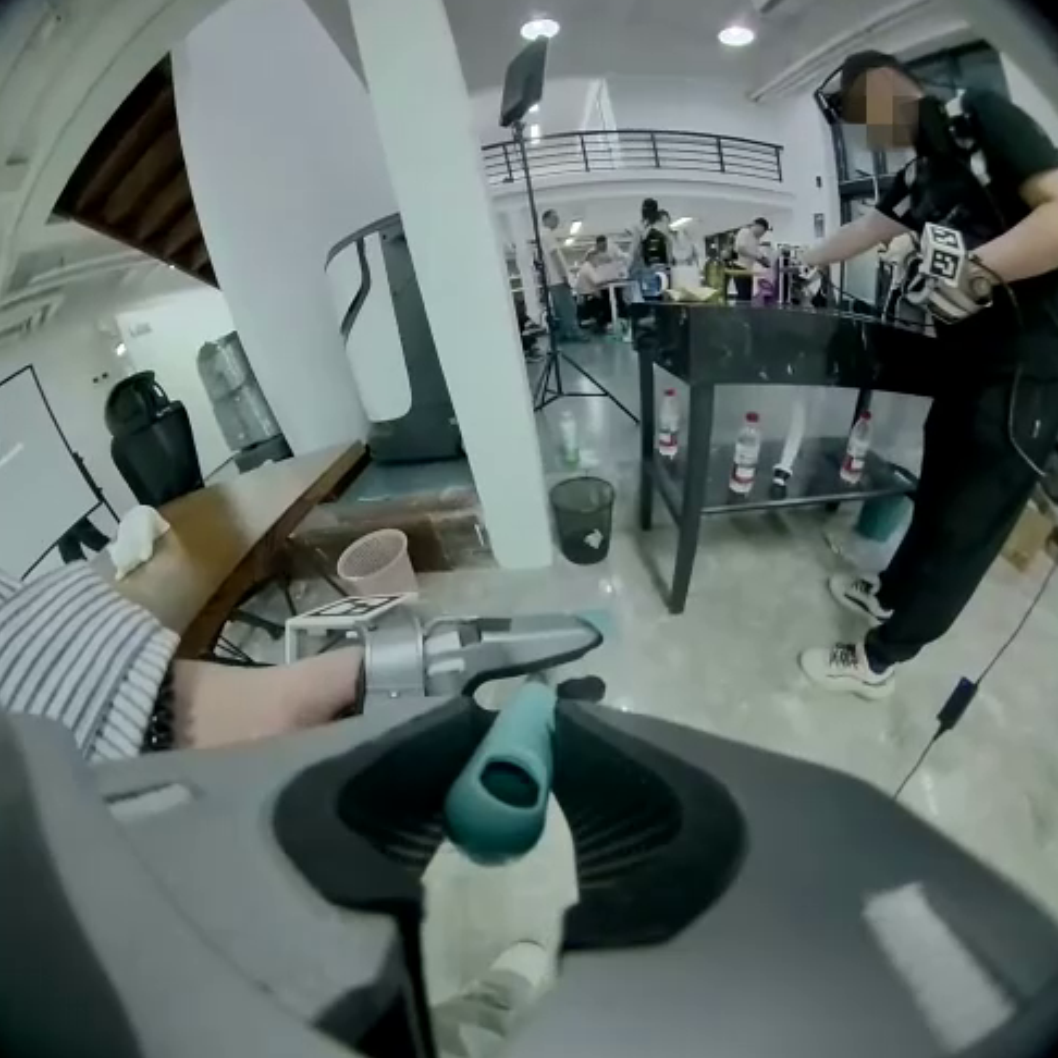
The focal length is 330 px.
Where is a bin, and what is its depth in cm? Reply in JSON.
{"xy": [577, 514], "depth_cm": 112.7}
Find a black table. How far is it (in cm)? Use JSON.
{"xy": [773, 342], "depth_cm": 47.2}
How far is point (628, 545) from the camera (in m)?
1.291
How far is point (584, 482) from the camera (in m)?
1.215
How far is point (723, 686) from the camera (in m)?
0.778
